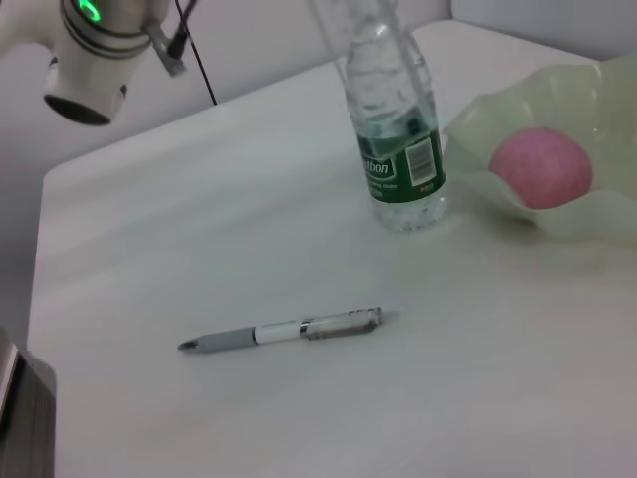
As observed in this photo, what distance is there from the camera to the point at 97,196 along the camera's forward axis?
66.9 cm

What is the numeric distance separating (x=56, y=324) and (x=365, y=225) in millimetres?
257

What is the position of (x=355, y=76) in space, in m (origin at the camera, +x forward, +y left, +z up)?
(0.410, -0.021, 0.112)

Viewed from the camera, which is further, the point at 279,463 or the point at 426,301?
the point at 426,301

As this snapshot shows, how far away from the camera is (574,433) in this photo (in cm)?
28.9

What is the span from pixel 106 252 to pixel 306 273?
21.6 cm

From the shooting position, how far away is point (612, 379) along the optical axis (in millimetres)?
309

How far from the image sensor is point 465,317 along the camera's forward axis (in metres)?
0.371

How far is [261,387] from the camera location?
36.5cm

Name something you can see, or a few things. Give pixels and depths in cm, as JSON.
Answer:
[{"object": "pale green plate", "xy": [518, 90], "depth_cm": 49.8}, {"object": "bottle", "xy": [398, 130], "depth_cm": 41.4}, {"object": "pink peach", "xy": [539, 165], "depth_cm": 39.7}]

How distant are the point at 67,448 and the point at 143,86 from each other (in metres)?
0.551

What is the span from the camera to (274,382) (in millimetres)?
366

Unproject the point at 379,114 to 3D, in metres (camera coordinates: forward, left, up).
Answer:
(0.410, -0.037, 0.086)

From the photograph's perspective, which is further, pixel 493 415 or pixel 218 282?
pixel 218 282

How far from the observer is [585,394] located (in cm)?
30.6

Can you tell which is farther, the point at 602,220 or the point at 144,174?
the point at 144,174

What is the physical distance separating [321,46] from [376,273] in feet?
1.703

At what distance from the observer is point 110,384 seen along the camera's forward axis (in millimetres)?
403
